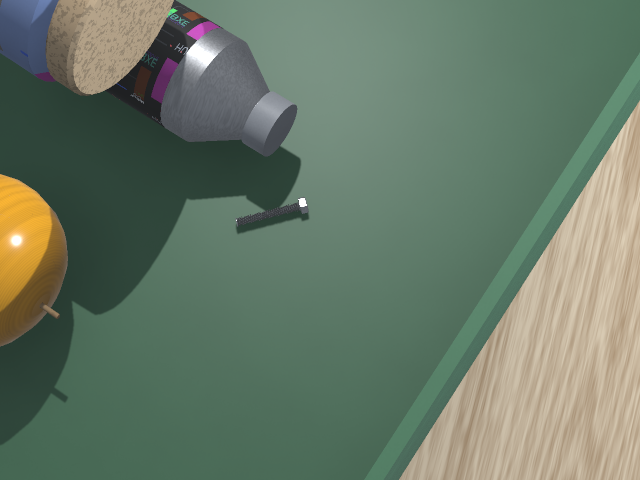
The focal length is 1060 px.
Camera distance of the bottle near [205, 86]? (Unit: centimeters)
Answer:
51.1 centimeters
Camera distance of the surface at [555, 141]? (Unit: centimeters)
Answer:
55.6 centimeters
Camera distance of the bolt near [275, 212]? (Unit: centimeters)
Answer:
54.1 centimeters
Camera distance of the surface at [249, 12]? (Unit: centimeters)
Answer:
58.6 centimeters
